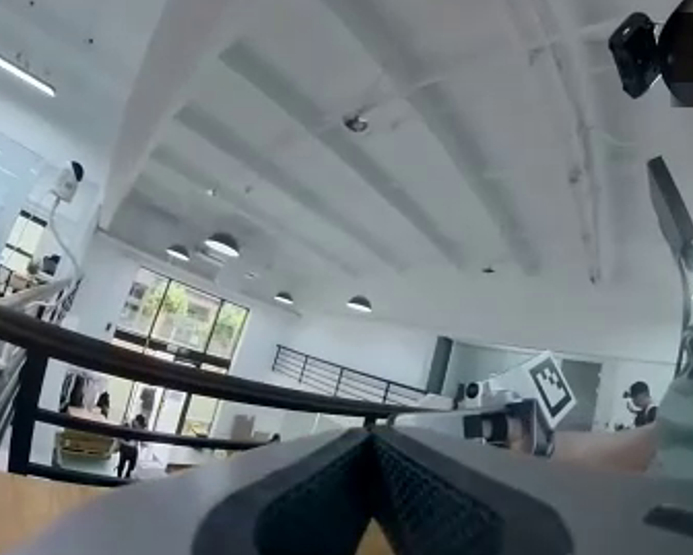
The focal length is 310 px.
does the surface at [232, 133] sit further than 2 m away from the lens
Yes.
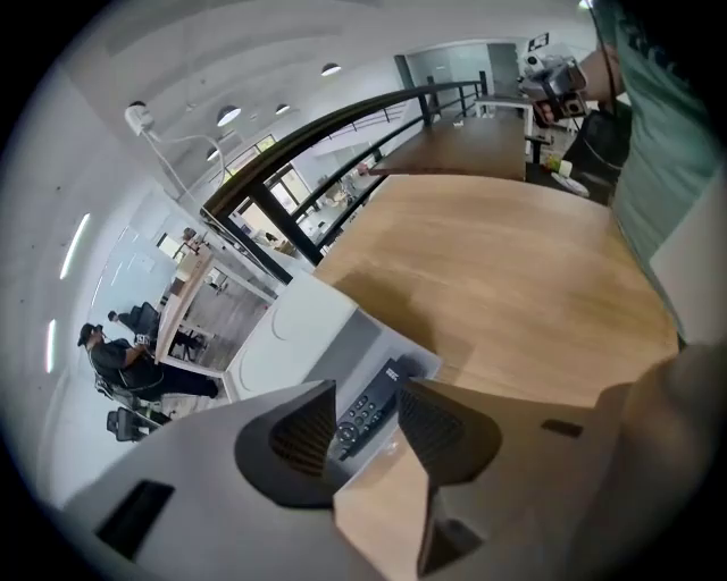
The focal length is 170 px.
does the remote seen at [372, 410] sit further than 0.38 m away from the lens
No.
